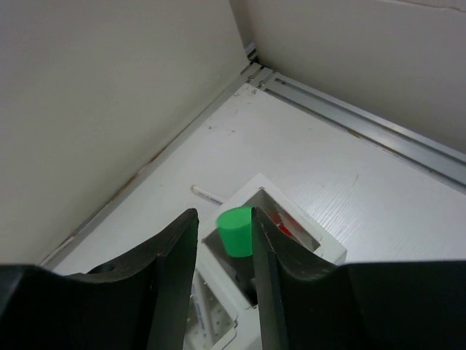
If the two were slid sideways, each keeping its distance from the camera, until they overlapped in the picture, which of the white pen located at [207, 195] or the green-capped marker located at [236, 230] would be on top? the green-capped marker
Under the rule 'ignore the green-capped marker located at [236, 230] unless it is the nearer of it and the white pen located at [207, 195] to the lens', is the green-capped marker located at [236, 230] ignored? no
